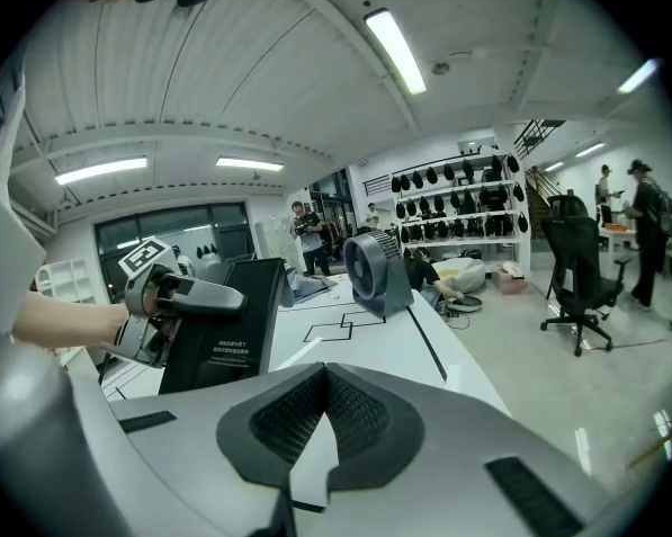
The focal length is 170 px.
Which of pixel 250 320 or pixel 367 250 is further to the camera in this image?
pixel 367 250

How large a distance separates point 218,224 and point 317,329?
4622mm

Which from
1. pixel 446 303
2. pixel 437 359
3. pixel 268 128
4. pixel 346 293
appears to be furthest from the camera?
pixel 268 128

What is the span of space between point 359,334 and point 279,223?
175.38 inches

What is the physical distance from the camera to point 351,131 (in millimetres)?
2680

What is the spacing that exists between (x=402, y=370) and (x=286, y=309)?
42.1 cm

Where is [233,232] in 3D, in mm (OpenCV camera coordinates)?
(-2658, -977, 3996)

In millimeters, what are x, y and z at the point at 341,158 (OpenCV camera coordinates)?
(151, -2594, 3657)

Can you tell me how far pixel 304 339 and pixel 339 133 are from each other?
3.539m

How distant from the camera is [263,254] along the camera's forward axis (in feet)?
13.788

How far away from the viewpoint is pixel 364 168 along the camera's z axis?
693.8 cm

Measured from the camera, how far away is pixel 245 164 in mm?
2395

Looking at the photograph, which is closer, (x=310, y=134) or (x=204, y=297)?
(x=204, y=297)

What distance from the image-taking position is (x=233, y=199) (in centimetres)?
390.8

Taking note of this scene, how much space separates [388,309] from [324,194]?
670.9 cm

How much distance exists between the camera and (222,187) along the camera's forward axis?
11.455 ft

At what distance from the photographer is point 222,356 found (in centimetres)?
14.6

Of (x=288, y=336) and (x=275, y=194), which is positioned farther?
(x=275, y=194)

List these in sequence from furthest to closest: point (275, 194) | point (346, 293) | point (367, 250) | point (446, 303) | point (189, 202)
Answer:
1. point (275, 194)
2. point (189, 202)
3. point (446, 303)
4. point (346, 293)
5. point (367, 250)

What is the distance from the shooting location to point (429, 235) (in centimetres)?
256.0

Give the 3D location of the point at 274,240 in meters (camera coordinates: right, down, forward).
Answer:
(-1.547, -0.720, 4.100)

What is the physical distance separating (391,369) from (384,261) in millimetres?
199

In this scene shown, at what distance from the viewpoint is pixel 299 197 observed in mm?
5563
